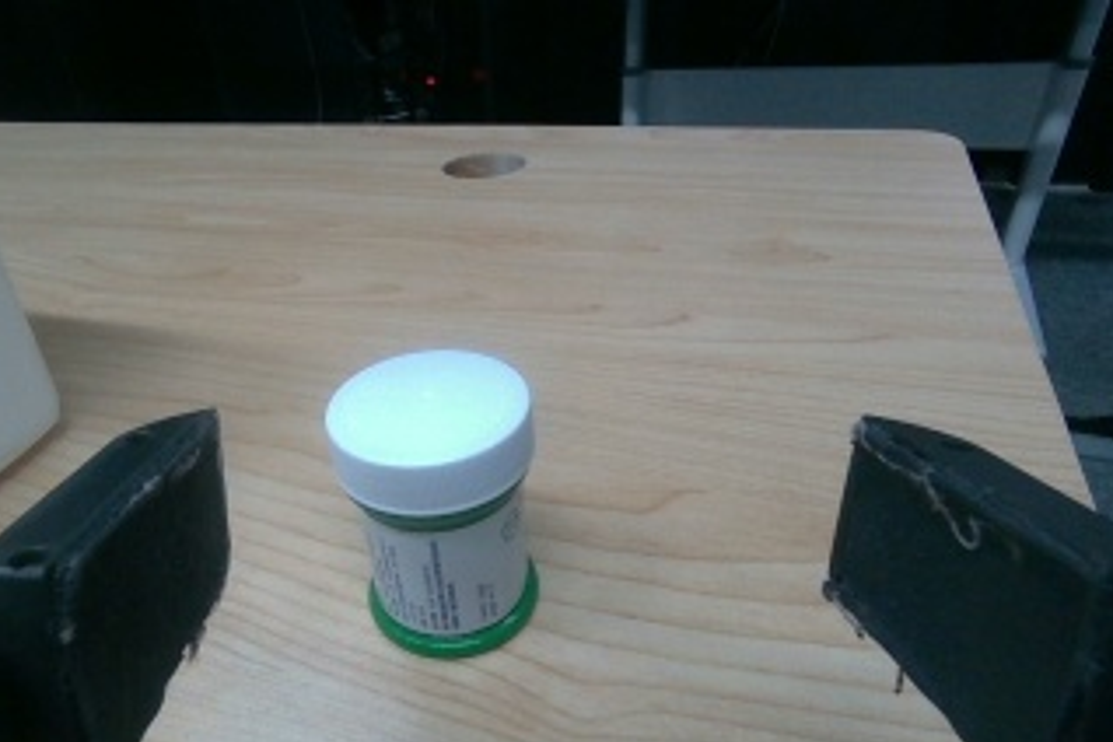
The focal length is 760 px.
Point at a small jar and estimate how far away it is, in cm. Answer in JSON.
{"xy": [432, 411], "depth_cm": 14.5}
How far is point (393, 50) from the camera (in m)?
1.78
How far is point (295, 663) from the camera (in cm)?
16.6
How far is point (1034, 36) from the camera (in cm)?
146.4
